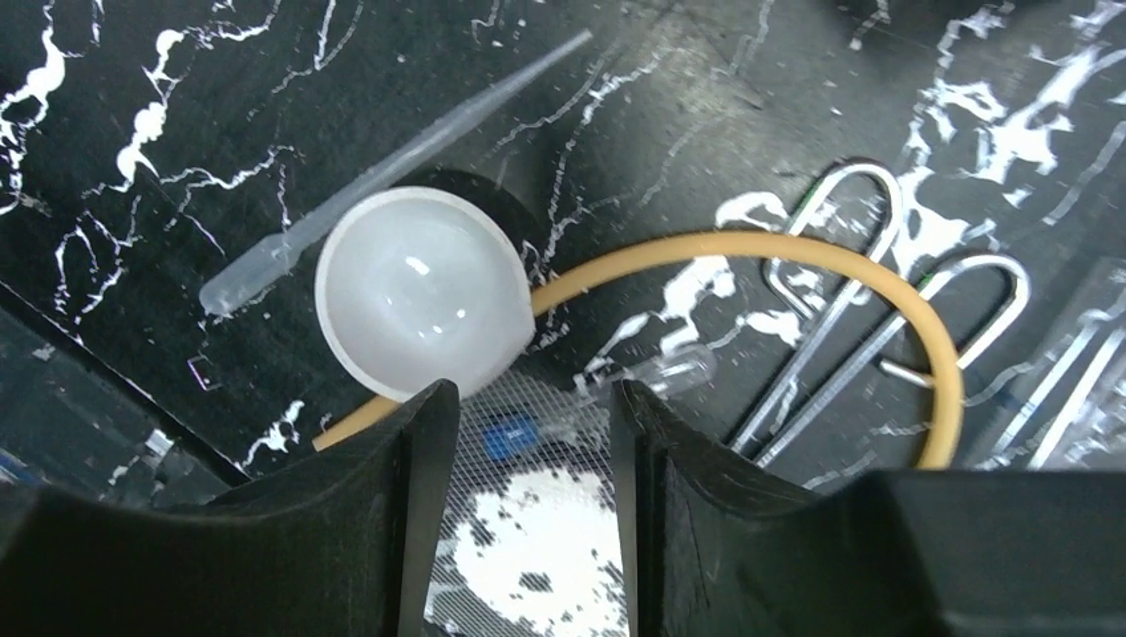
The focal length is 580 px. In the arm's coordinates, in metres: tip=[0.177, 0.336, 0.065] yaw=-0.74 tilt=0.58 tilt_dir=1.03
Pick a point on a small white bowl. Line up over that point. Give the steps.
Small white bowl: pixel (424, 299)
Spot straight below the gripper: (555, 330)
Offset right in the picture: about -0.040 m
Offset up in the picture: about 0.015 m
Picture right, in the arm's axes = (cos(yaw), sin(yaw)) = (cos(-0.74), sin(-0.74)) = (0.738, -0.674)
Picture up, in the arm's axes = (-sin(yaw), cos(yaw)) = (0.674, 0.738)
Move = offset right * picture right + offset up * picture up = -0.040 * (0.738, -0.674) + 0.015 * (0.674, 0.738) = (-0.019, 0.038) m
Target = tip + move = (0.177, 0.336) + (-0.019, 0.038) = (0.158, 0.374) m
Length of the move = sqrt((-0.019)^2 + 0.038^2) = 0.042 m
Already lined up (within 0.02 m)? 0.042 >= 0.02, so no
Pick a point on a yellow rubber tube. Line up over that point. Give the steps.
Yellow rubber tube: pixel (814, 252)
Spot straight below the gripper: (555, 330)
Offset right in the picture: about 0.079 m
Offset up in the picture: about 0.030 m
Picture right, in the arm's axes = (cos(yaw), sin(yaw)) = (cos(-0.74), sin(-0.74)) = (0.738, -0.674)
Picture up, in the arm's axes = (-sin(yaw), cos(yaw)) = (0.674, 0.738)
Move = offset right * picture right + offset up * picture up = 0.079 * (0.738, -0.674) + 0.030 * (0.674, 0.738) = (0.079, -0.031) m
Target = tip + move = (0.177, 0.336) + (0.079, -0.031) = (0.256, 0.305) m
Length of the move = sqrt(0.079^2 + (-0.031)^2) = 0.085 m
Already lined up (within 0.02 m)? 0.085 >= 0.02, so no
